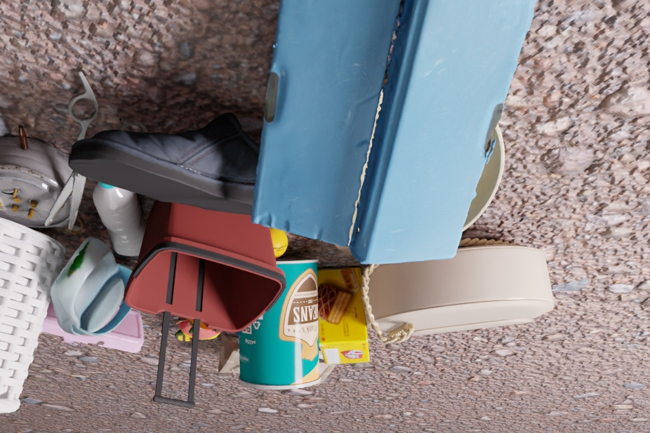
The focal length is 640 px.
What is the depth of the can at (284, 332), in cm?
77.2
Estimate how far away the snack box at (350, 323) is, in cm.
84.3
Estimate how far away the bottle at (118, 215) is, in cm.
69.4
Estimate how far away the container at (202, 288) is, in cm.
65.3
